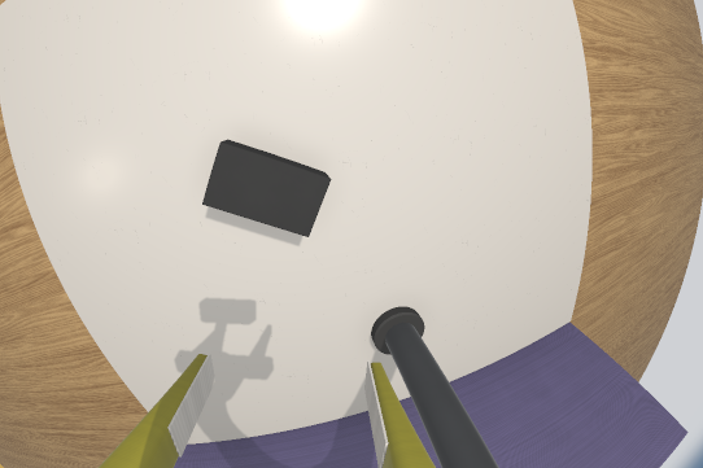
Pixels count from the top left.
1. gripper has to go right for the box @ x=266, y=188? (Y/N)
N.
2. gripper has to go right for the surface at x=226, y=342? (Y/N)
N.
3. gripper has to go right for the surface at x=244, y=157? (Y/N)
N.
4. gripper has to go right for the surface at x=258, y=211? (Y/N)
N.
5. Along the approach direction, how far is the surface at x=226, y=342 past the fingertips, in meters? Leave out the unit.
0.325
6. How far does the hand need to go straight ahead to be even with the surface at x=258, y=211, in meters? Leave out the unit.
0.250
